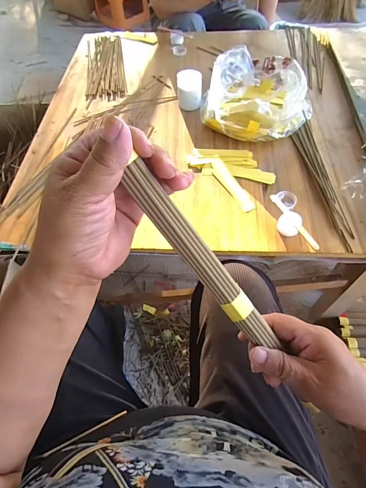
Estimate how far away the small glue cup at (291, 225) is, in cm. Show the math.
Opposite edges: (289, 210), (289, 237)
True size ≈ 4.5 cm
Size in pixels = 237 − 210 = 27 px
Focal length ≈ 300 px
Distance from the camera = focal length × true size ÷ size in pixels = 300 × 4.5 ÷ 27 = 50.0 cm
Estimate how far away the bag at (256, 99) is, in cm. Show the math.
Opposite edges: (200, 108), (312, 108)
True size ≈ 24.3 cm
Size in pixels = 312 − 200 = 112 px
Distance from the camera = focal length × true size ÷ size in pixels = 300 × 24.3 ÷ 112 = 65.1 cm
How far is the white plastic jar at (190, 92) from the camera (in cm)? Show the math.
Opposite edges: (189, 68), (189, 111)
True size ≈ 9.9 cm
Size in pixels = 111 − 68 = 43 px
Distance from the camera = focal length × true size ÷ size in pixels = 300 × 9.9 ÷ 43 = 69.1 cm
